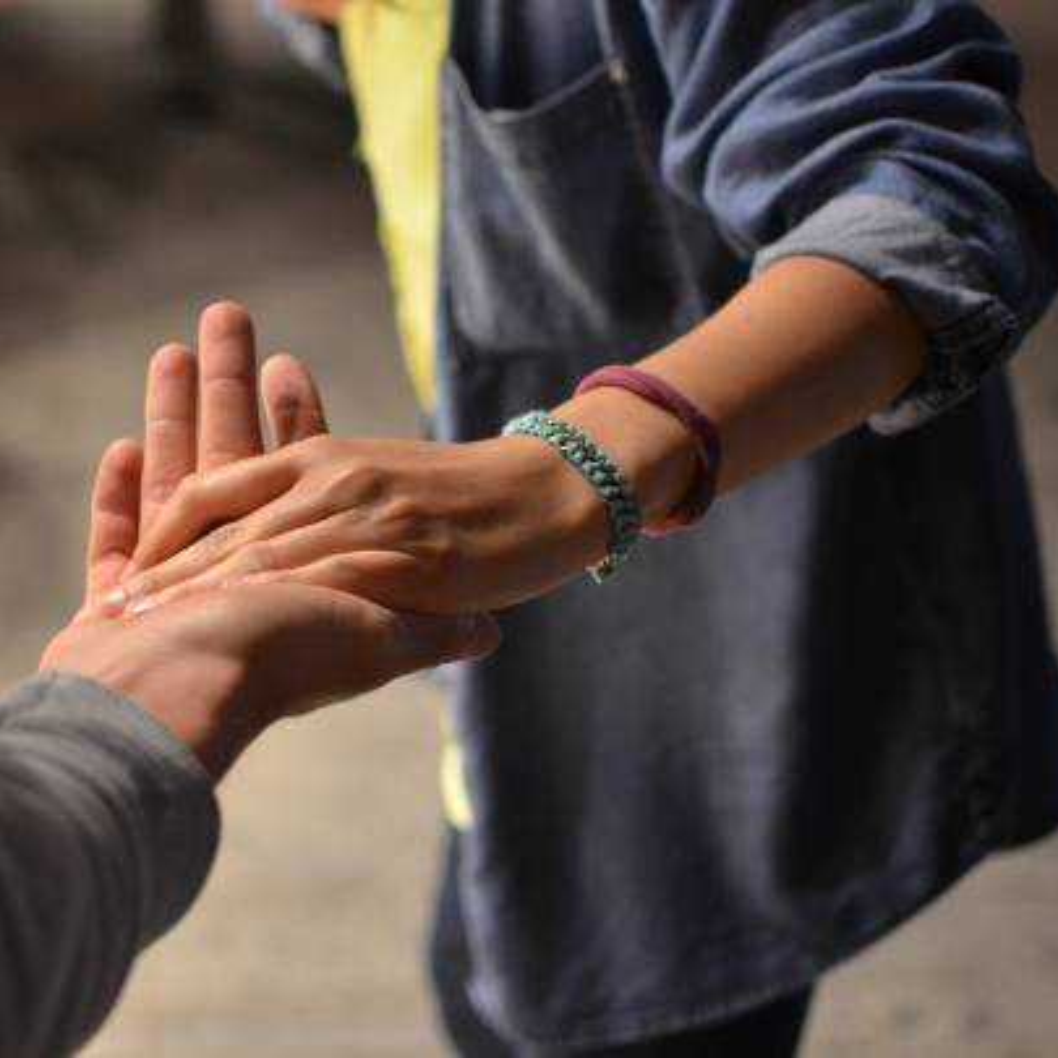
**Question:** how wide would u say the purple bracelet at x=685, y=419 is
(Unit: centimeters) Reply in plain English.
**Answer:** The true width of the purple bracelet at x=685, y=419 is 5.9 cm.

**Question:** Give me the depth of the turquoise beaded bracelet at x=596, y=481. (Unit: centimeters) Reply in plain English.
**Answer:** From the viewpoint of this photo, the turquoise beaded bracelet at x=596, y=481 is 106.0 cm away.

**Question:** Need the turquoise beaded bracelet at x=596, y=481's length. (Unit: centimeters) Reply in plain English.
**Answer:** A ruler laid along the turquoise beaded bracelet at x=596, y=481 would read about 6.1 cm.

**Question:** Where along the depth axis is the purple bracelet at x=685, y=419, counting from the camera? (Unit: centimeters) Reply in plain English.
**Answer:** The purple bracelet at x=685, y=419 sits 107.0 cm from the camera.

